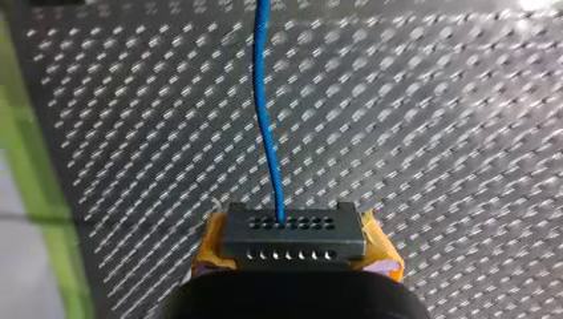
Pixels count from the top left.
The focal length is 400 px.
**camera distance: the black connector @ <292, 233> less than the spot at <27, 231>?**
Yes.

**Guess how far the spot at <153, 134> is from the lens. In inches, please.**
It's roughly 14.1in from the lens.

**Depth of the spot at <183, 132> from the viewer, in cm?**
Roughly 35.0cm.

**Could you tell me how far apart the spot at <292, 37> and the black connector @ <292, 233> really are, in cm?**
Around 22.0cm.

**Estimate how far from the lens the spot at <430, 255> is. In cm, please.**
Somewhere near 36.0cm.

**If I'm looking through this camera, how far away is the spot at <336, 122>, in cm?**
About 32.3cm.

